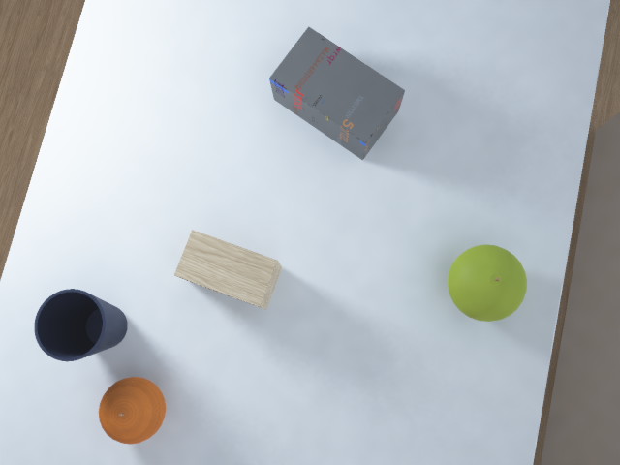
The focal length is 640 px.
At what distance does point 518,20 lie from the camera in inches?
30.29

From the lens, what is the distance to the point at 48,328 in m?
0.64

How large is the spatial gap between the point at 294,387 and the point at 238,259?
0.16 meters

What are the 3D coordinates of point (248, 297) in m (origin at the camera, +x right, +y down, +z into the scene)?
(-0.063, 0.067, 0.657)

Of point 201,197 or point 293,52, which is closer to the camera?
point 293,52

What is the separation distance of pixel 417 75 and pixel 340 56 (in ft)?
0.38

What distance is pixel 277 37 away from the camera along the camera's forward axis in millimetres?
775

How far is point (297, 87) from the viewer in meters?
0.69

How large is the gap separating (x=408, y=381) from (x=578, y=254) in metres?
0.90

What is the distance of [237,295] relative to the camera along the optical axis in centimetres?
65.7

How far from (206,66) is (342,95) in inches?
7.36

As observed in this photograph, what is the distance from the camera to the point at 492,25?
0.77m

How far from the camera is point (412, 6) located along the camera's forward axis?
2.547 ft

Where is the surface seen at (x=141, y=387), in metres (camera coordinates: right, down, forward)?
(-0.175, 0.161, 0.663)

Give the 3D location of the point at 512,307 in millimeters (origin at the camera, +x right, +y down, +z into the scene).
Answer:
(209, 77, 655)

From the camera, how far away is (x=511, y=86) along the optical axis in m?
0.76

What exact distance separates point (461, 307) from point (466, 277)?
36 millimetres

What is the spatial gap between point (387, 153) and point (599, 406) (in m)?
0.74

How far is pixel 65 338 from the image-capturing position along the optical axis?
0.67m
